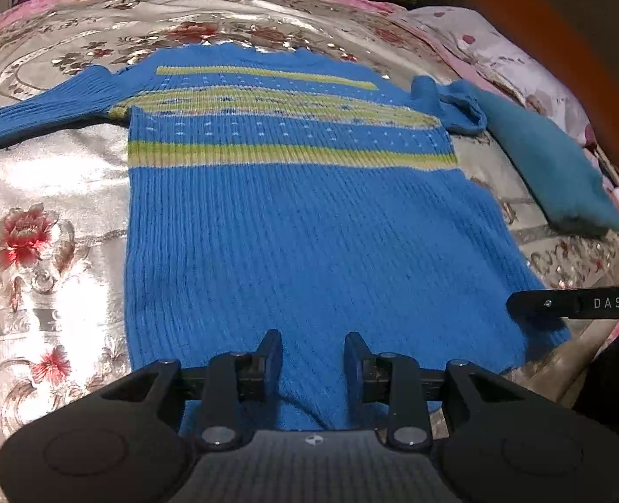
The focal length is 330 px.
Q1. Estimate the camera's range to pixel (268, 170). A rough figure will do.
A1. 24 cm

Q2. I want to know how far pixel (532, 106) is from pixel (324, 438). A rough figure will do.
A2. 82 cm

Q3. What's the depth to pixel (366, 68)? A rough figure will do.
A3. 43 cm

